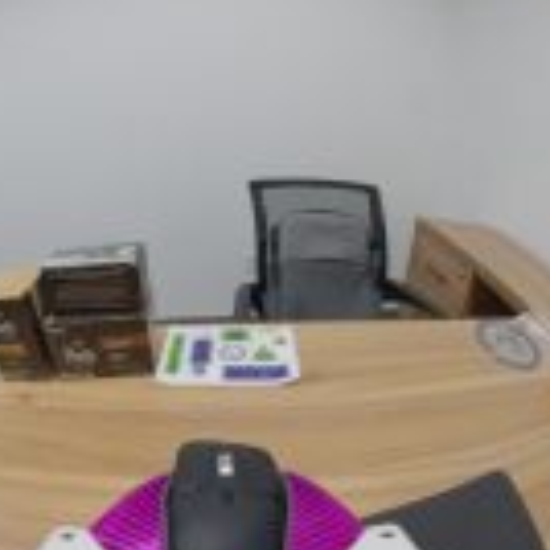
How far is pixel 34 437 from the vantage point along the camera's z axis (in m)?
0.34

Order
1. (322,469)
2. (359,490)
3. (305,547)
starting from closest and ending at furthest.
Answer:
(305,547)
(359,490)
(322,469)

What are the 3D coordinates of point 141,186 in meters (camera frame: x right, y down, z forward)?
(-0.580, -0.417, 1.509)

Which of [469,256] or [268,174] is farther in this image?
[268,174]

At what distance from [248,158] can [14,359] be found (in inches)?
51.58

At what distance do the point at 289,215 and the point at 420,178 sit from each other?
3.329 feet

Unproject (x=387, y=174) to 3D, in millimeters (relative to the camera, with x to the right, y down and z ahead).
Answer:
(538, -493, 1610)

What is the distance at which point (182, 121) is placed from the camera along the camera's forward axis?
4.662 feet

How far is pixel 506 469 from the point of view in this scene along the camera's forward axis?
0.33 meters

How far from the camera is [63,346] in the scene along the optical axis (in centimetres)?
41.3

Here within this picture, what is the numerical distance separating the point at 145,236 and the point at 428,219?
49.00 inches

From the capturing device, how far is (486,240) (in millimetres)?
1242

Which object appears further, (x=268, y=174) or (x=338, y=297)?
(x=268, y=174)

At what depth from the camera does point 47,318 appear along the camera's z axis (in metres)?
0.43

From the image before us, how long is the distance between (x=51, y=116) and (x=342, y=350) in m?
1.60

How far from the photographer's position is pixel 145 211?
61.25 inches

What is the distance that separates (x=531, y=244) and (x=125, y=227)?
1.82 meters

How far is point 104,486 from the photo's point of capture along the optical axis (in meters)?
0.29

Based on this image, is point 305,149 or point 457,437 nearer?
point 457,437

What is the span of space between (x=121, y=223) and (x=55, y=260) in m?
1.25

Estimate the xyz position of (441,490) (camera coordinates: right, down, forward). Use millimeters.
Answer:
(195, 226, 315)

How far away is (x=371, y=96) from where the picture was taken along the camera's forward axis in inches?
57.16

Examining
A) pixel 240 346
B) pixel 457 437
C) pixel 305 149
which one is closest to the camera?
pixel 457 437
